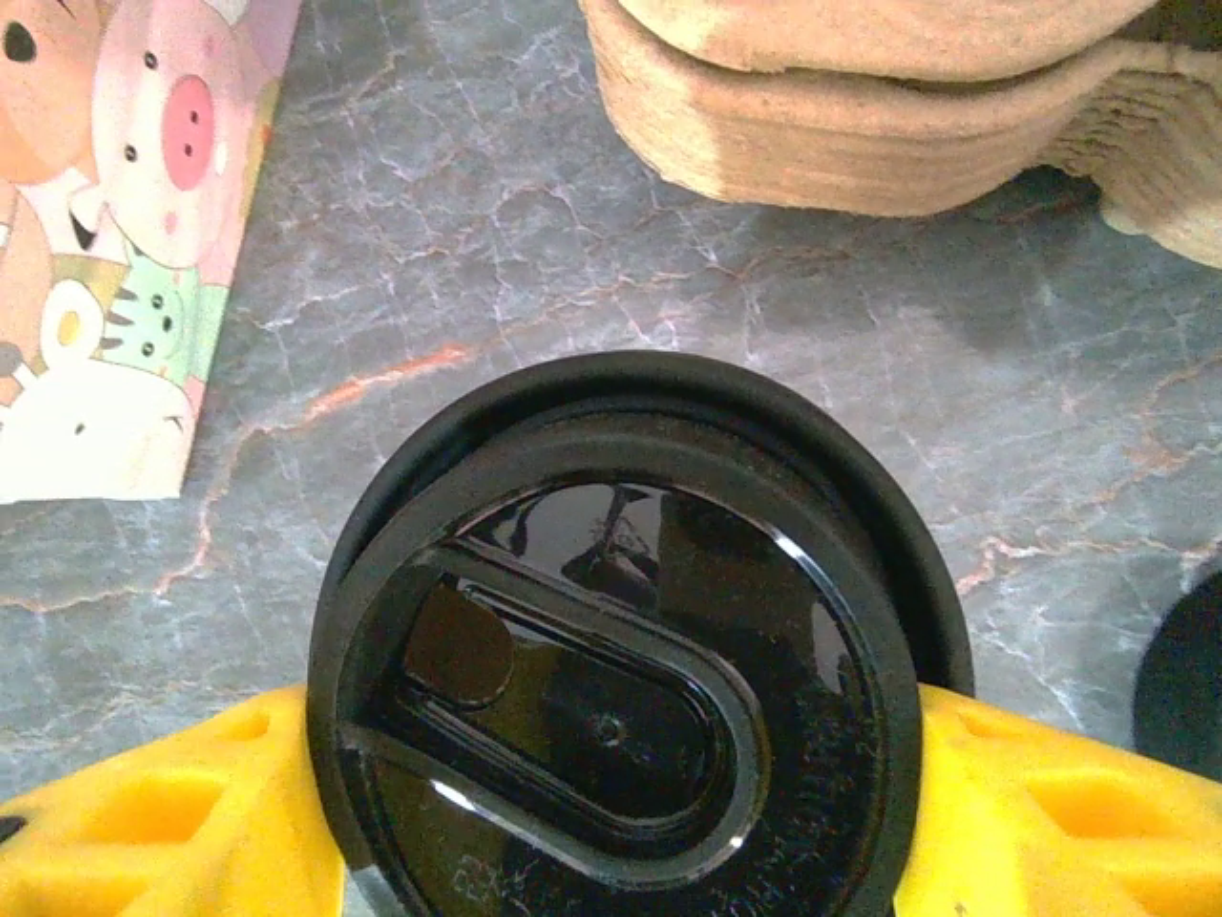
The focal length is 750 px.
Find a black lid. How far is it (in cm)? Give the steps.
Position in the image: (613, 677)
Endpoints: (314, 634), (965, 634)
Size in pixels = 965 - 314 = 651 px
Physical size ≈ 7.8 cm
Depth = focal length · physical size / size in pixels = 750 · 7.8 / 651 = 9.0 cm
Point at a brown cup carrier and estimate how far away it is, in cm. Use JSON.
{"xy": [850, 125], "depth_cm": 12.9}
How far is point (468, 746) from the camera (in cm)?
8.5
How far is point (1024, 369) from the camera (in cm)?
19.5
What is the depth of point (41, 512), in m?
0.224
